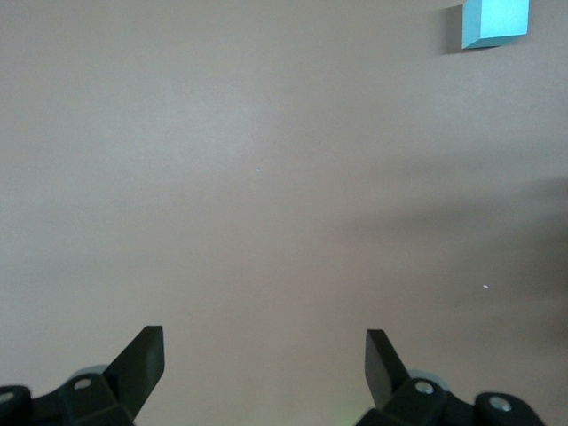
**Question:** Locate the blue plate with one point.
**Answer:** This photo doesn't show any blue plate.

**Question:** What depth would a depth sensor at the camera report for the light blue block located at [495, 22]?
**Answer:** I'd estimate 45 centimeters.

